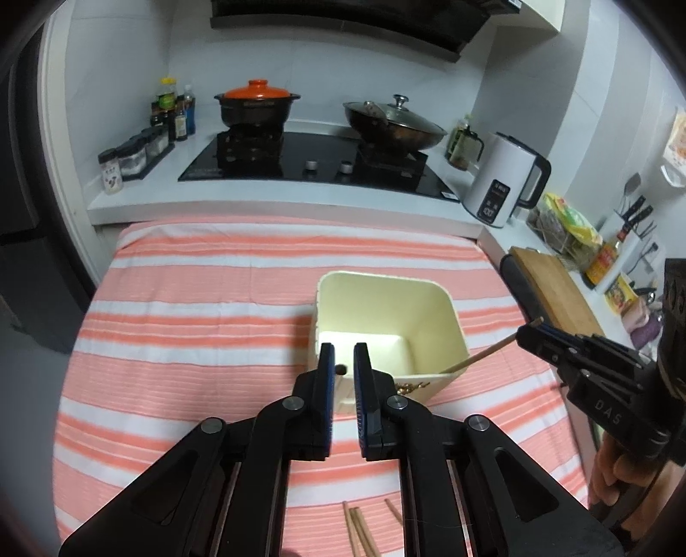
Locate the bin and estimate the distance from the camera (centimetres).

(386, 307), 34.1 cm

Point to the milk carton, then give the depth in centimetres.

No milk carton visible

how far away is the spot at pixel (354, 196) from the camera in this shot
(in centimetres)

Around 57.0 cm

